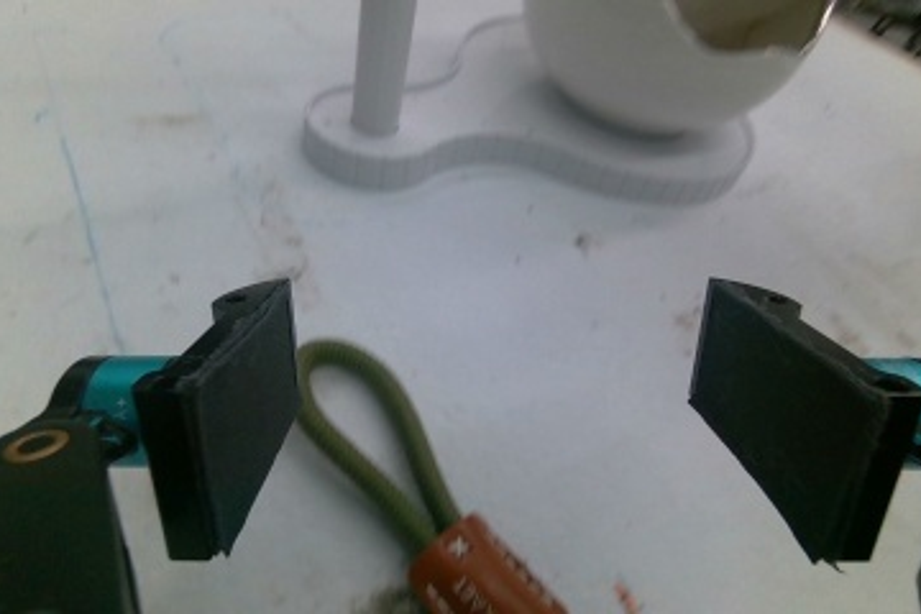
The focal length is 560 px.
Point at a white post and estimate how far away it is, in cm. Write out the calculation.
Location: (385, 31)
Endpoints: (355, 64), (406, 69)
Size in pixels = √((406 − 355)² + (69 − 64)²) = 51 px
Physical size ≈ 1.9 cm
Distance from the camera = focal length × physical size ÷ size in pixels = 560 × 1.9 ÷ 51 = 20.9 cm
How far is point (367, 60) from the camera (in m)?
0.208
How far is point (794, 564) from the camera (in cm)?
15.3
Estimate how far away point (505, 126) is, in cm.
25.3
